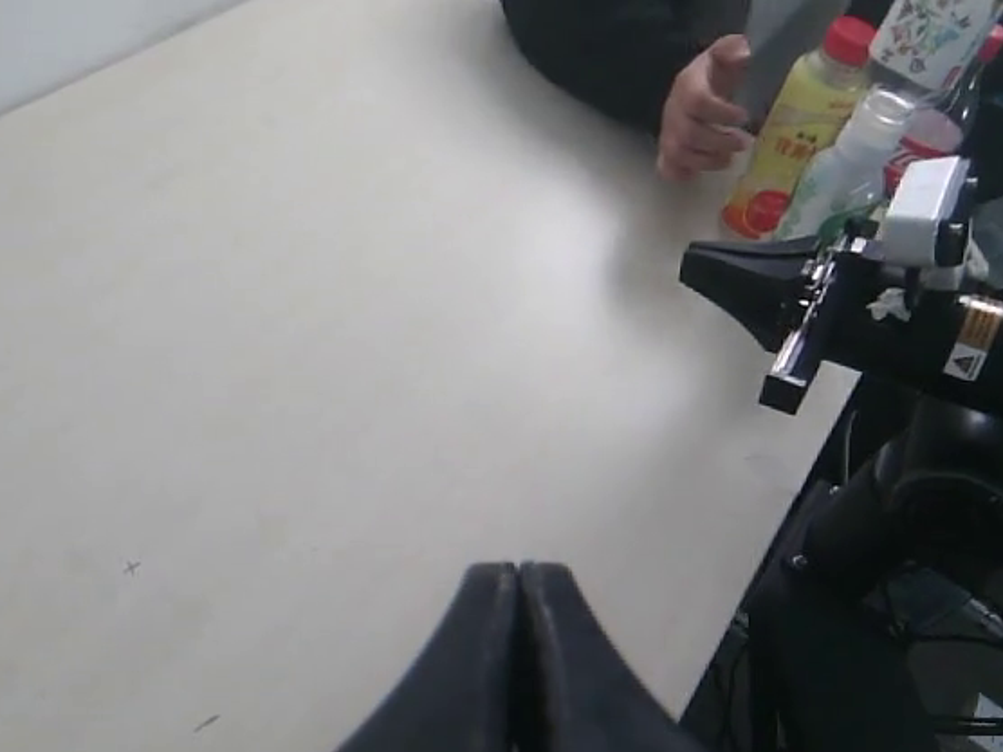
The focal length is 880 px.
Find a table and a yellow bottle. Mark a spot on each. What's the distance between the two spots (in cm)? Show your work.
Table: at (303, 325), depth ≈ 66.2 cm
Yellow bottle: at (798, 128), depth ≈ 72.4 cm
Difference across the image ≈ 42.0 cm
Depth difference = 72.4 - 66.2 = 6.2 cm
Distance = sqrt(difference across the image^2 + depth difference^2) = sqrt(42.0^2 + 6.2^2) = 42.5 cm
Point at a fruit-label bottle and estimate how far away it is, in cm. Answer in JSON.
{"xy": [931, 31], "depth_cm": 62.9}
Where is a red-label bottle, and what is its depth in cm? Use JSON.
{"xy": [920, 136], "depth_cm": 67.6}
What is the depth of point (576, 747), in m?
0.07
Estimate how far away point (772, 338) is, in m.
0.51
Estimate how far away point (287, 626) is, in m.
0.52
